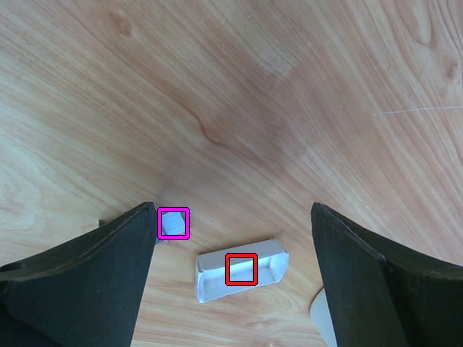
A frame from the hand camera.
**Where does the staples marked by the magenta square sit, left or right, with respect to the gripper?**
left

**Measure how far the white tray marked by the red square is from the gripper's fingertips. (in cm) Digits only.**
6.6

